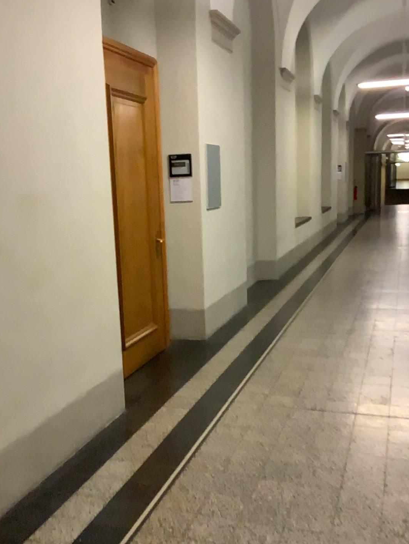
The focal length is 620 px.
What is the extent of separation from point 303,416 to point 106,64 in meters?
2.91

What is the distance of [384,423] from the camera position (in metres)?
3.78

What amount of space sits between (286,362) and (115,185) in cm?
194

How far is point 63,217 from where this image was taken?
11.1ft

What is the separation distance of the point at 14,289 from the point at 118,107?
7.17 feet

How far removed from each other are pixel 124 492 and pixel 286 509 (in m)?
0.80

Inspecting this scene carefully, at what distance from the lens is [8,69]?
2886 mm

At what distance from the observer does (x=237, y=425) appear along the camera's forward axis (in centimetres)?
381

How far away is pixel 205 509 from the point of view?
9.36 ft

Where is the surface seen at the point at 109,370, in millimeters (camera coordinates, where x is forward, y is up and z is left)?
(3929, -633, 606)

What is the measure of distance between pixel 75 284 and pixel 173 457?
1.12 meters

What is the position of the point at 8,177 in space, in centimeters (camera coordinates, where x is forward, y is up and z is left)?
(288, 44, 92)

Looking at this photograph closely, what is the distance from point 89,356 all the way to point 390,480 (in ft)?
5.90

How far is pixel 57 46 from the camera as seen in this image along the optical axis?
10.9 feet

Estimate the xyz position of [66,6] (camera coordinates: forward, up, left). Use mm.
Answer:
(3422, 1465, 762)

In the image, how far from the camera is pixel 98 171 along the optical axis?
11.9 ft

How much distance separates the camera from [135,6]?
494 centimetres

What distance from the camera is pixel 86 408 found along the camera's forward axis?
366 cm
